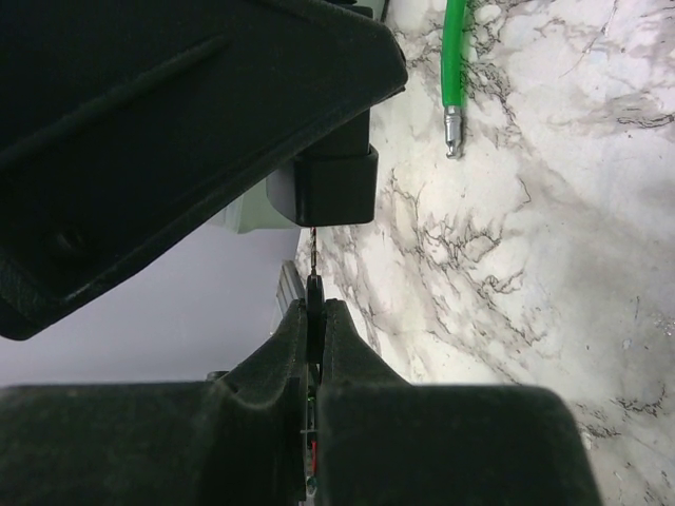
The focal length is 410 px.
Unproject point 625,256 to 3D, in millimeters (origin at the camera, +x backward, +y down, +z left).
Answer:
(-155, 0, -108)

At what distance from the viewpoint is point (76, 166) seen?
0.067 meters

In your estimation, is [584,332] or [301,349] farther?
[584,332]

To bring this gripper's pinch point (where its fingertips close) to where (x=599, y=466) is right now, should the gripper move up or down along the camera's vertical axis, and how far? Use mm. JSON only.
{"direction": "down", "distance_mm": 62}

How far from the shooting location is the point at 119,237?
0.231 ft

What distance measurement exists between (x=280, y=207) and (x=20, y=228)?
0.056 m

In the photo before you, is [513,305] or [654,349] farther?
[513,305]

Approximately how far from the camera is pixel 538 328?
0.628 ft

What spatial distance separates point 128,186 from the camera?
0.071 m

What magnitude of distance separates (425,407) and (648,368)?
0.154 metres

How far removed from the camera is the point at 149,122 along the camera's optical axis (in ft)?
0.231

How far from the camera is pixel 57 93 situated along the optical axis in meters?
0.064

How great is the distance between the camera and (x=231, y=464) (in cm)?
4.3

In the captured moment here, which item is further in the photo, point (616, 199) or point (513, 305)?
point (513, 305)

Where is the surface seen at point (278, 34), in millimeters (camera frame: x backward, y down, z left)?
(-75, -41, 11)

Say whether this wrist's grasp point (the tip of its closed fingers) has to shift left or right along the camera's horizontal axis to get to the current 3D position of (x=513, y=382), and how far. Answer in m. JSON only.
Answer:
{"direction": "right", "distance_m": 0.091}

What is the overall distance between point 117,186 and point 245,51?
0.033m

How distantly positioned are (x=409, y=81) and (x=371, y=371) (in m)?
0.299

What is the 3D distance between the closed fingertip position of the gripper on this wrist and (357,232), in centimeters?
26.7

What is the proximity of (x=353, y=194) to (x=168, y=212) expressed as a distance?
43 mm

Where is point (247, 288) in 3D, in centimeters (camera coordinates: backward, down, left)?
(-72.0, 5.6, 16.3)

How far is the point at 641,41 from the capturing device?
0.155 meters

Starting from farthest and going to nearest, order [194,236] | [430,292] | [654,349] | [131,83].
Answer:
1. [194,236]
2. [430,292]
3. [654,349]
4. [131,83]

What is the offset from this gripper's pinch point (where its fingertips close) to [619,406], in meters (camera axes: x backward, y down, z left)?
(-0.004, 0.037, -0.110)

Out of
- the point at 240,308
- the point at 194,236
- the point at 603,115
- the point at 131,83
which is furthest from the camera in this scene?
the point at 240,308

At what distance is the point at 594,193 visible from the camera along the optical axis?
170mm
